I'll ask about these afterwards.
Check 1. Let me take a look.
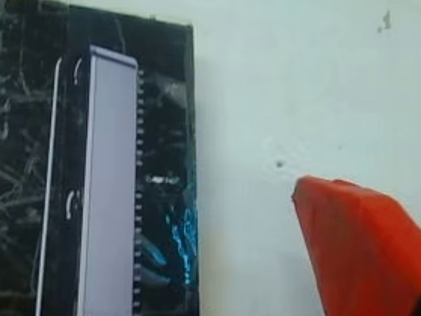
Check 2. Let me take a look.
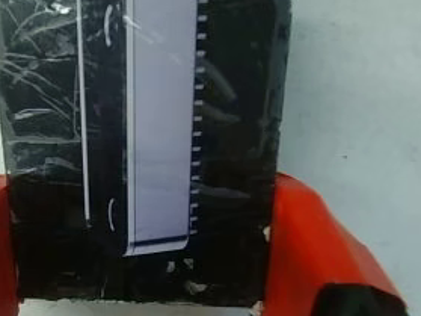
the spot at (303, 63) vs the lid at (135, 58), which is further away spot at (303, 63)
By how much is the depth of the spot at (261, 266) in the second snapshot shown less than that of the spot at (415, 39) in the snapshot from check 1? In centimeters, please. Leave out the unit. 10.2
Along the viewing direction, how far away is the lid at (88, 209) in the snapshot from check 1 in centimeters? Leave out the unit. 10.3
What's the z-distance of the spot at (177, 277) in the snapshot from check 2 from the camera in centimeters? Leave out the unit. 10.9
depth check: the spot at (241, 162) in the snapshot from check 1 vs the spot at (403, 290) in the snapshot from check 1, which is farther spot at (241, 162) in the snapshot from check 1
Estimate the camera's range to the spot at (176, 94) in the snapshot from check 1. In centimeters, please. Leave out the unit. 12.5
